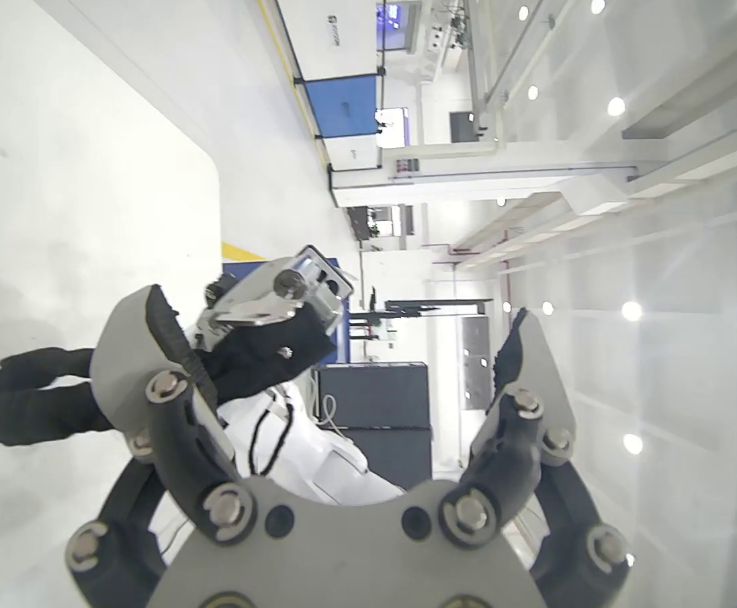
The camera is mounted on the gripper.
In the real scene, the spot at pixel (383,292) and the spot at pixel (269,195) are separated by 4.48m, point to point.
In the real scene, the spot at pixel (263,243) and the spot at pixel (551,13) are separated by 4.86m, point to point.
In the real scene, the spot at pixel (475,248) and the spot at pixel (273,254) are separated by 5.59m, point to point.
The z-distance from the camera to the spot at pixel (481,324) is 7.02m.
The spot at pixel (383,292) lies at roughly 7.12m from the camera.
Along the camera's viewing axis, the spot at pixel (273,254) is 2.99m out.
